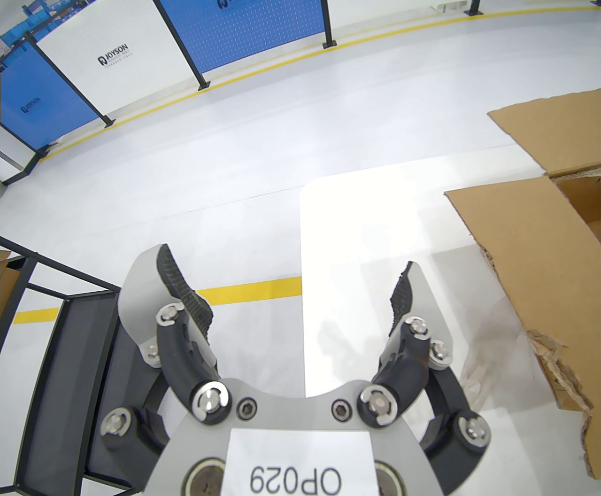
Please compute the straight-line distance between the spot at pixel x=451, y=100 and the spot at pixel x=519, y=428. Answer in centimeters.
Around 186.7 cm
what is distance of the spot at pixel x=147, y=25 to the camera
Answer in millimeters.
Around 1919 mm
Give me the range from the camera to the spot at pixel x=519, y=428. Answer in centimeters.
Around 23.8 cm
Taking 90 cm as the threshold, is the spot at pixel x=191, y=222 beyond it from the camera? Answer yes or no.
Yes
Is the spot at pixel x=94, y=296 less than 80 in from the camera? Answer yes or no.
Yes
